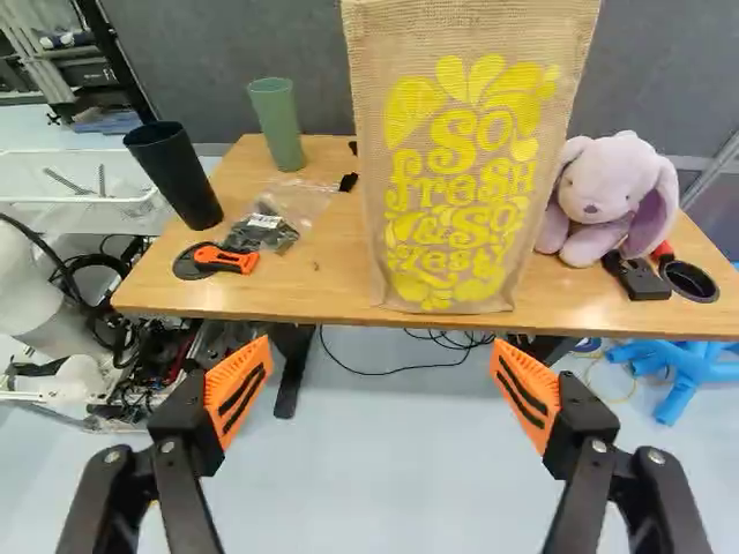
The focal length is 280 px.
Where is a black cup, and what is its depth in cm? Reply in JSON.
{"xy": [177, 174], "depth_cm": 43.1}
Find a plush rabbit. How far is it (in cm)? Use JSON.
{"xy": [612, 196], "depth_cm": 36.2}
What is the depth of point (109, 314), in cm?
61.4
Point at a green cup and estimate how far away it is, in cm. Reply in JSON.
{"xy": [276, 121], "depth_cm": 55.4}
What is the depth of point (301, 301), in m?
0.413
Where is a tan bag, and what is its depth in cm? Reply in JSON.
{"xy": [456, 174], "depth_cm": 26.2}
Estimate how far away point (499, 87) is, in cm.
21.7
